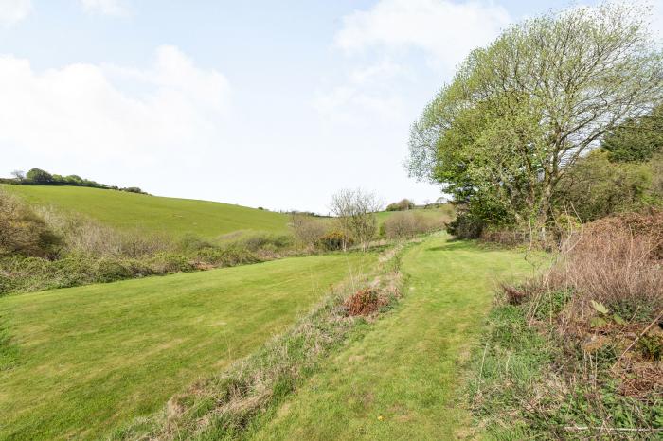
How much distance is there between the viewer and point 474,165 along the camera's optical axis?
21.5m

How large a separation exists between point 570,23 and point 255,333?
25.8 meters

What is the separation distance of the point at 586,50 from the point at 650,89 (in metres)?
4.24

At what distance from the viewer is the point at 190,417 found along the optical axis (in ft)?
15.6

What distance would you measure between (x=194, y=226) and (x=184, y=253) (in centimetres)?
2074

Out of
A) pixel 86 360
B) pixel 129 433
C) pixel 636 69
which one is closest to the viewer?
pixel 129 433

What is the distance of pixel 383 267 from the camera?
754 inches

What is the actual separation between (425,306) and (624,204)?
17.2 metres

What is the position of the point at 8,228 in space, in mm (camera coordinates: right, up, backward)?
(-23172, -578, -19562)

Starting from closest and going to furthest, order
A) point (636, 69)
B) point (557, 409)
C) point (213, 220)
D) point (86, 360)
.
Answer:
point (557, 409) → point (86, 360) → point (636, 69) → point (213, 220)

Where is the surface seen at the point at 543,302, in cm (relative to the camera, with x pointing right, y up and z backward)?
(550, -213, -707)

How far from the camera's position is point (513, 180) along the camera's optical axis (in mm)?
18906

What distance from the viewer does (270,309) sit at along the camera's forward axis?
11.9 m

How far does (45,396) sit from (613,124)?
29.1 metres

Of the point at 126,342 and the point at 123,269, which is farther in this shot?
the point at 123,269

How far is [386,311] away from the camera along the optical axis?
9.80 metres

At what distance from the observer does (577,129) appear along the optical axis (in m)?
18.4

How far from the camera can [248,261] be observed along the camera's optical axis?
33781 mm

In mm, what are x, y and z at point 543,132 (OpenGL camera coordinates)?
(13691, 5666, -17609)

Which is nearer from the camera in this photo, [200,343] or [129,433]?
[129,433]

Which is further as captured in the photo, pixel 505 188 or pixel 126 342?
pixel 505 188

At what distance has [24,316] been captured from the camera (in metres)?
10.3

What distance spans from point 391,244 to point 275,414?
37.0 meters
